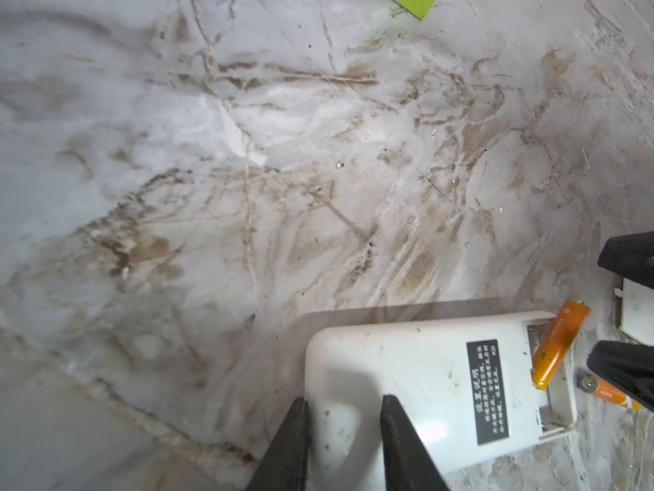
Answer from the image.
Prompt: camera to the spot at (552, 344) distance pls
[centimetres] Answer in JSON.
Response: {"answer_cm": 12.2}

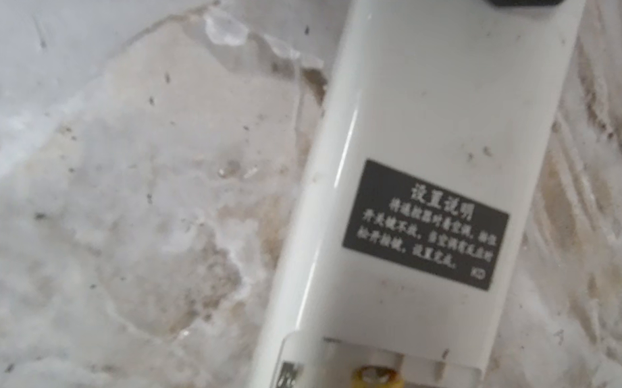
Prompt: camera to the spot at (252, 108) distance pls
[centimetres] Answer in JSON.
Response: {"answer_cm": 10.1}

